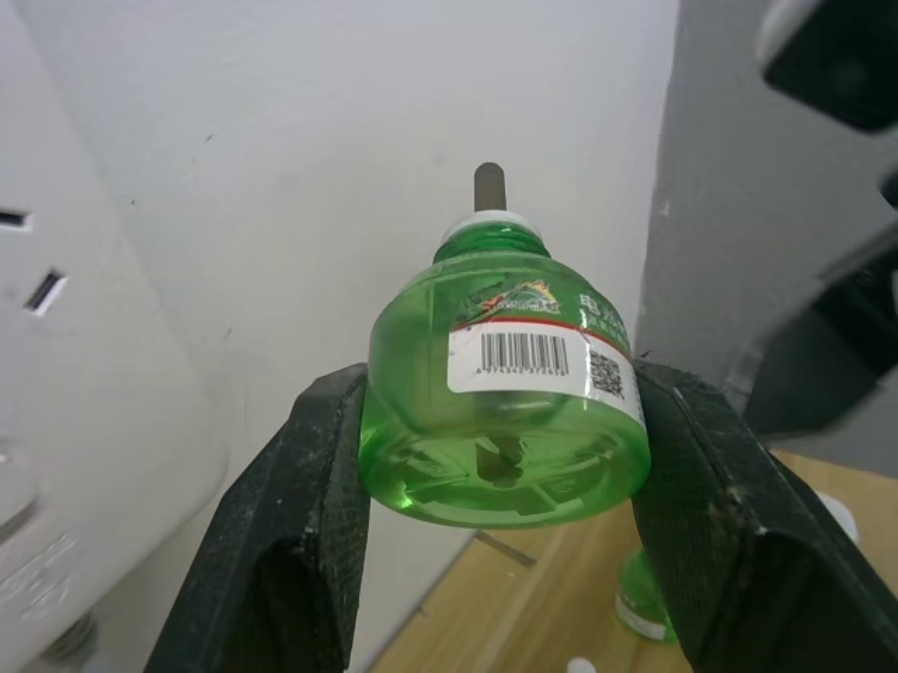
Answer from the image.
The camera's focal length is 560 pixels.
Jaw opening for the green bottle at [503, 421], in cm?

3.9

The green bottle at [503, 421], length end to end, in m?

0.058

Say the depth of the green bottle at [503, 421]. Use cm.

6.9

